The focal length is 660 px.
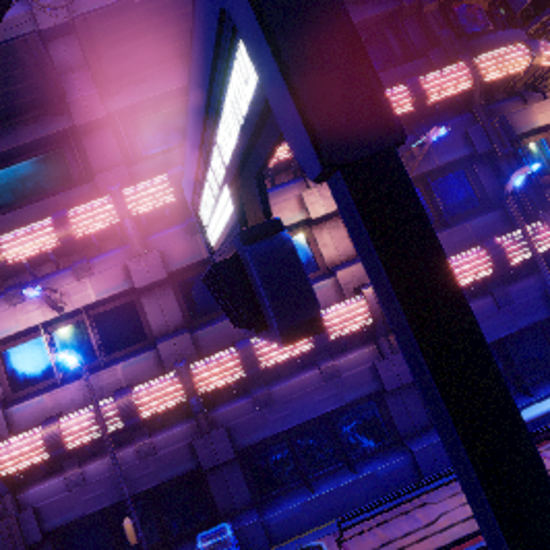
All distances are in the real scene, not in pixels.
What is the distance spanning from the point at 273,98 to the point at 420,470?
56.0 feet

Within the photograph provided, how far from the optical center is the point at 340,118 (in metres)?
1.95

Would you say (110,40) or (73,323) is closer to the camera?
(110,40)

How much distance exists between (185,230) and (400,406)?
7.20 metres

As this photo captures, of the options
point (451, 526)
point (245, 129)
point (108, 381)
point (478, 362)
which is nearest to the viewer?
point (478, 362)

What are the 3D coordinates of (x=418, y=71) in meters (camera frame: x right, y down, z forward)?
(4.01, -5.87, 18.72)

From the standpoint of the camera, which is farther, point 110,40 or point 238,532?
point 238,532

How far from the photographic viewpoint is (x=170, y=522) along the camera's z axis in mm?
17819

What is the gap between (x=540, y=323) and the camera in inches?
763

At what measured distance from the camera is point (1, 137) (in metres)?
16.9

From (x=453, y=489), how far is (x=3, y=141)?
14080 millimetres

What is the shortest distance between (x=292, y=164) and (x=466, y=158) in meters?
4.99

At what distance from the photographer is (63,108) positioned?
56.3ft

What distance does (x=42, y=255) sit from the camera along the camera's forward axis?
16589mm

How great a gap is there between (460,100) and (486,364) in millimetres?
17814

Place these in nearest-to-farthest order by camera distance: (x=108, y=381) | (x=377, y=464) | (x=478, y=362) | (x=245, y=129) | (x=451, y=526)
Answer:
(x=478, y=362)
(x=245, y=129)
(x=451, y=526)
(x=108, y=381)
(x=377, y=464)

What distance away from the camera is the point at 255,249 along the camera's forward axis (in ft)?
13.7

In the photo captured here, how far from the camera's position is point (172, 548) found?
17.5 meters

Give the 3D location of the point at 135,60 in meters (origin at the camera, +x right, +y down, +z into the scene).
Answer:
(-3.75, -5.76, 16.74)

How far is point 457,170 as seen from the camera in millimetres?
19299

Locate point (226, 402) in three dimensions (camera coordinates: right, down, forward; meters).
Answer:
(-1.35, 3.08, 17.61)

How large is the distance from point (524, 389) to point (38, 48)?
49.6ft
